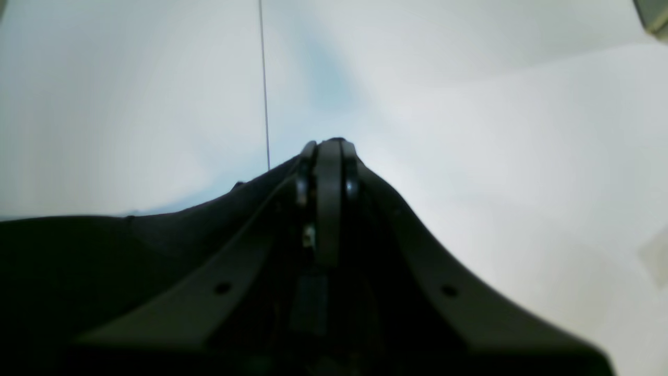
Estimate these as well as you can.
1. How do the table at pixel (470, 130) and the spot at (408, 233) compare, which is closer to the camera?
The spot at (408, 233)
2. Judging from the image, how far is the table at pixel (470, 130) from the spot at (408, 233)?
172 mm
3. quick check: the spot at (169, 174) or the spot at (540, 331) closer to cam?
The spot at (540, 331)
